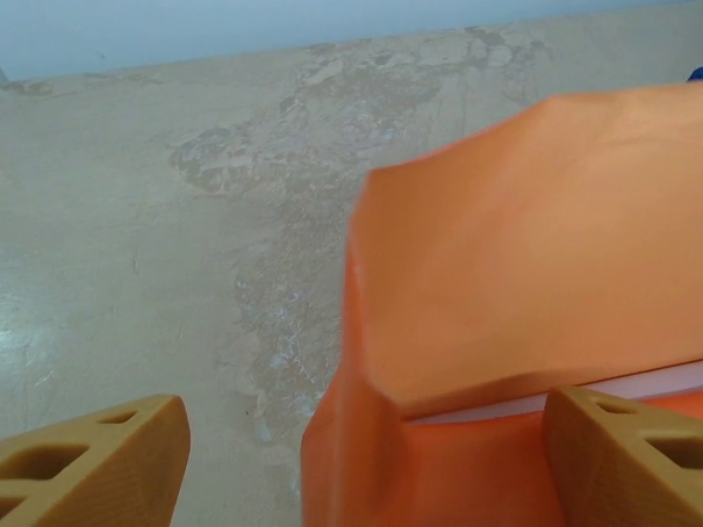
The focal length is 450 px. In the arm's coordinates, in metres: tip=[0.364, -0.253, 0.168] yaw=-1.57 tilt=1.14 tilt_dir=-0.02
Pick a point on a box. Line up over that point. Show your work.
Box: at (456, 470)
Going straight down, the gripper lands at: (347, 522)
Offset right in the picture ≈ 0.019 m
Offset up in the picture ≈ -0.011 m, after correcting for the viewing angle (in raw pixels, the point is above the landing spot)
Picture right, in the arm's axes = (cos(yaw), sin(yaw)) = (cos(-1.57), sin(-1.57)) = (0.001, -1.000)
Picture up, in the arm's axes = (-sin(yaw), cos(yaw)) = (1.000, 0.001)
Move = offset right × picture right + offset up × picture up = 0.019 × (0.001, -1.000) + (-0.011) × (1.000, 0.001) = (-0.011, -0.019) m
Target = tip + move = (0.364, -0.253) + (-0.011, -0.019) = (0.353, -0.272) m
Distance to move = √((-0.011)² + (-0.019)²) = 0.022 m
Lined up to begin with (within 0.02 m)? 0.022 ≥ 0.02, so no
